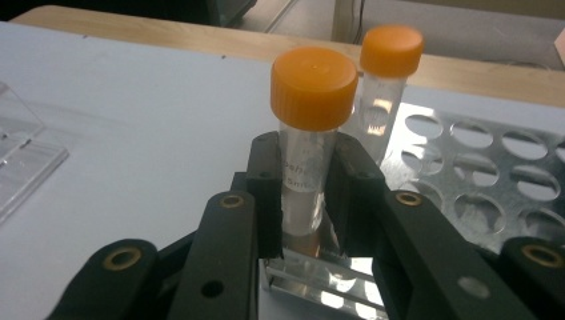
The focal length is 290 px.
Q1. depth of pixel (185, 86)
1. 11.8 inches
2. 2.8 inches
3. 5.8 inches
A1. 1

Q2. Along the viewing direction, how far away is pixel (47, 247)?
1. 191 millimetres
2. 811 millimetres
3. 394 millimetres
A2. 1

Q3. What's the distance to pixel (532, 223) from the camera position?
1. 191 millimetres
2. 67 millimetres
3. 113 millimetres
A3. 3

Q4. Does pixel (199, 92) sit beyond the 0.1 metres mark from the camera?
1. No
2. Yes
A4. 2

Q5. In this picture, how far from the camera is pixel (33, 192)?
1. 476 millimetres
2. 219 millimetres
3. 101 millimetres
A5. 2

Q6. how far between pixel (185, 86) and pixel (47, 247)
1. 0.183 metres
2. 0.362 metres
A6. 1

